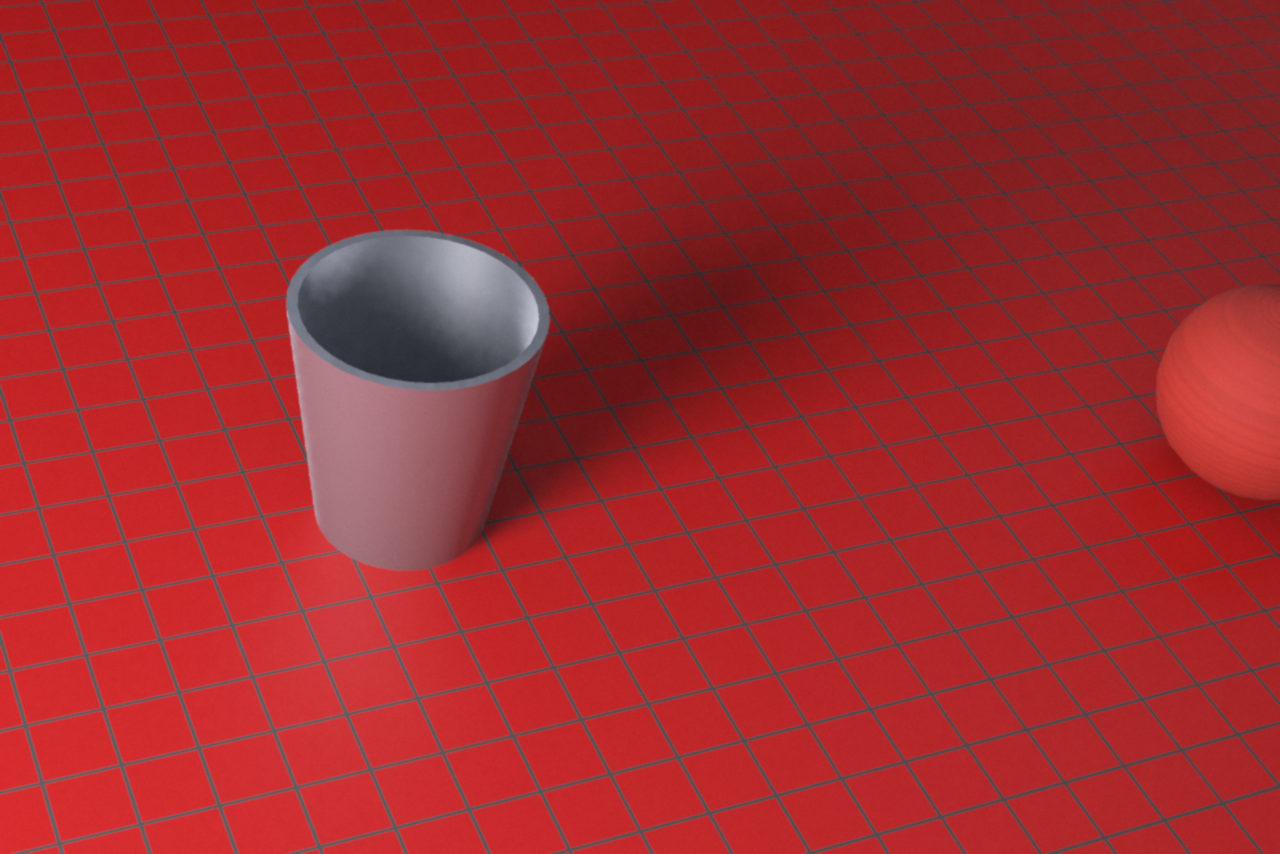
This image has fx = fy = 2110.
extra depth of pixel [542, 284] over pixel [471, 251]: 0.118 m.
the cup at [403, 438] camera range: 0.559 m.
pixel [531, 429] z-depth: 0.657 m.
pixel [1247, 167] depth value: 0.840 m.
